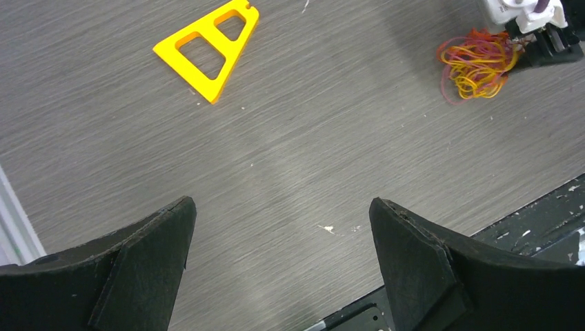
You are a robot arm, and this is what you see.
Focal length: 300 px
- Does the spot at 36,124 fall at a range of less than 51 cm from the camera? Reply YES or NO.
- YES
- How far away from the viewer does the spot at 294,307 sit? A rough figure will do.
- The z-distance from the camera to the spot at 294,307 is 38 cm.
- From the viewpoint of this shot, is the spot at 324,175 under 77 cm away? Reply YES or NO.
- YES
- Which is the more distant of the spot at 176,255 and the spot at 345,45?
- Of the spot at 176,255 and the spot at 345,45, the one with the larger depth is the spot at 345,45.
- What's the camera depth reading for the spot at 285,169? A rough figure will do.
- Looking through the camera, the spot at 285,169 is about 38 cm away.
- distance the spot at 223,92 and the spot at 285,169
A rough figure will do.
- Taking depth into account, the spot at 223,92 and the spot at 285,169 are 13 cm apart.
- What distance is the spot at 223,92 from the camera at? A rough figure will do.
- Along the camera's viewing axis, the spot at 223,92 is 38 cm out.
